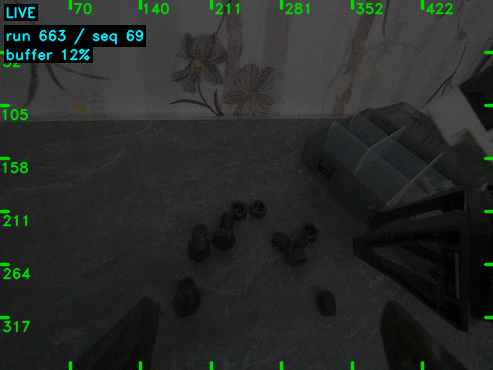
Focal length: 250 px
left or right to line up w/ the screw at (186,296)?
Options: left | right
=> left
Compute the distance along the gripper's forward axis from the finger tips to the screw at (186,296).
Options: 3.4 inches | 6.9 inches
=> 3.4 inches
